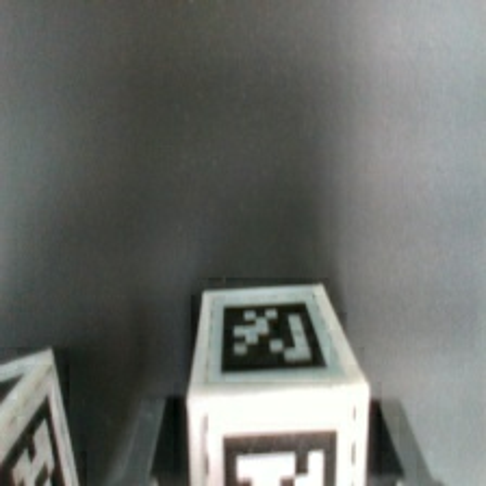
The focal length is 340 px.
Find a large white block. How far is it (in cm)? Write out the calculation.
Pixel: (278, 395)
Opposite edges: (189, 386), (367, 386)
Size in pixels = 367 - 189 = 178 px
Physical size: about 3.0 cm
Distance from the camera = focal length * physical size / size in pixels = 340 * 3.0 / 178 = 5.7 cm
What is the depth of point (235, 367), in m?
0.062
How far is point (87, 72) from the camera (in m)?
0.081
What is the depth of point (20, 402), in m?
0.077
